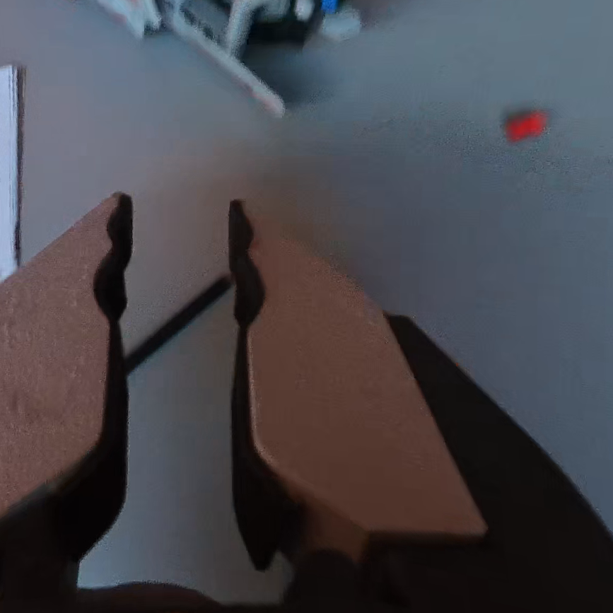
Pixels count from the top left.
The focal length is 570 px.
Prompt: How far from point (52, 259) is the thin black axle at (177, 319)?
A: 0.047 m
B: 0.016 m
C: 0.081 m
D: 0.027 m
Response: C: 0.081 m

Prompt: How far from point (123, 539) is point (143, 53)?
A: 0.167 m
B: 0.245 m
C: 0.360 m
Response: A: 0.167 m

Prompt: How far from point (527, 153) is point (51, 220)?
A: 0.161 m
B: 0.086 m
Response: A: 0.161 m

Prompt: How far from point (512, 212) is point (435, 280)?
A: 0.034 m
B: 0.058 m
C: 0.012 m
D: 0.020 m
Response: A: 0.034 m

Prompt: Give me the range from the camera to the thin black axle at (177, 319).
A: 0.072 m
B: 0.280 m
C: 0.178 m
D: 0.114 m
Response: C: 0.178 m

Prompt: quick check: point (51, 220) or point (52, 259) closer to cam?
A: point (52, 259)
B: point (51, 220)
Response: A: point (52, 259)

